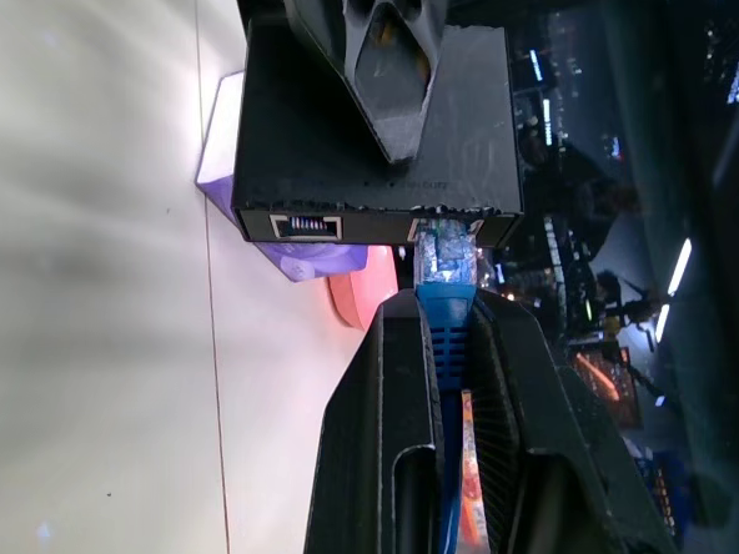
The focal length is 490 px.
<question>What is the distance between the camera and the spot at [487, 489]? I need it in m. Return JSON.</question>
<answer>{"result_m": 0.073}</answer>
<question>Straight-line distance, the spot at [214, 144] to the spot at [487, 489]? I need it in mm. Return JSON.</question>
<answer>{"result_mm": 326}</answer>
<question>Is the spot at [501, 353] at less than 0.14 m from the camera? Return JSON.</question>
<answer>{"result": true}</answer>
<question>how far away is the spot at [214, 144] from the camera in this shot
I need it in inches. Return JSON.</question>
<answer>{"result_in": 13.6}</answer>
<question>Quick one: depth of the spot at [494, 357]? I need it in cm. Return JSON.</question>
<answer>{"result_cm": 7.2}</answer>
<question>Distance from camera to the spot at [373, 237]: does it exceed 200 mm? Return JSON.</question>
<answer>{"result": false}</answer>
